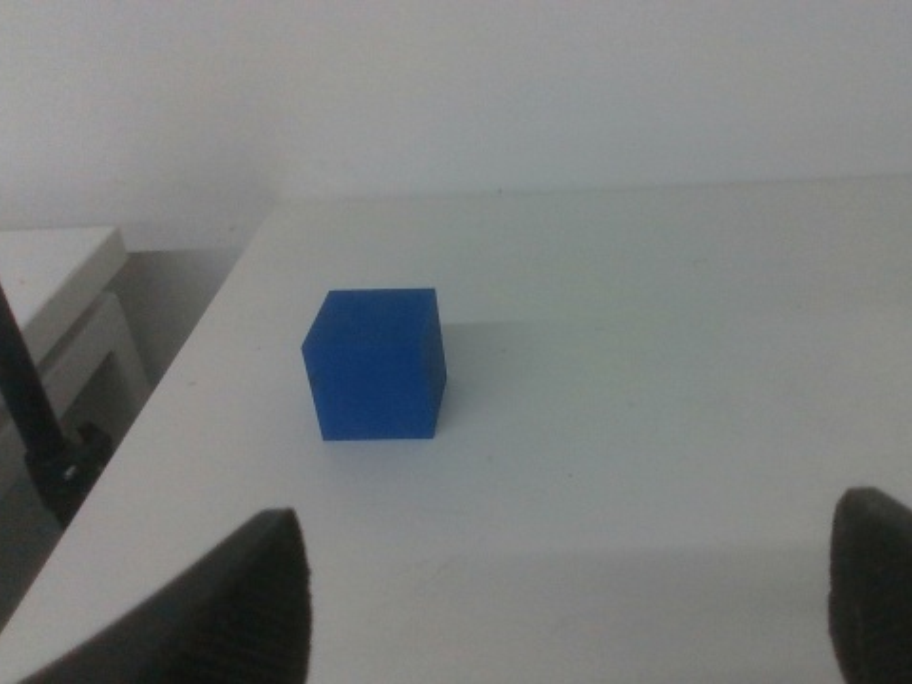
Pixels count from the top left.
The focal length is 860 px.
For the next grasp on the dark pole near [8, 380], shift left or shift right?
left

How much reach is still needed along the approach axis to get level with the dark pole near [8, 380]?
roughly 27.5 centimetres

